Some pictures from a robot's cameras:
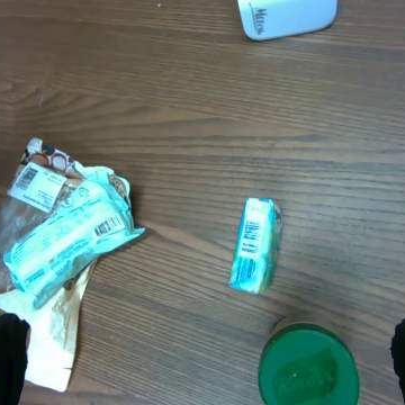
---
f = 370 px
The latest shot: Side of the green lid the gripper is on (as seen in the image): left
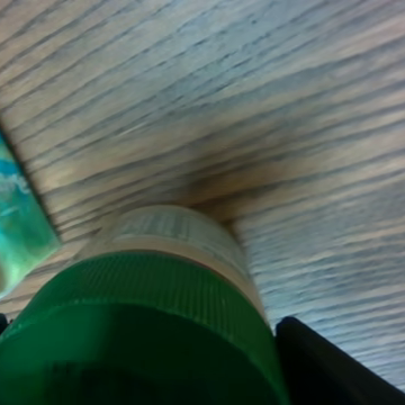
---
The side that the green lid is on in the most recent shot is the left.
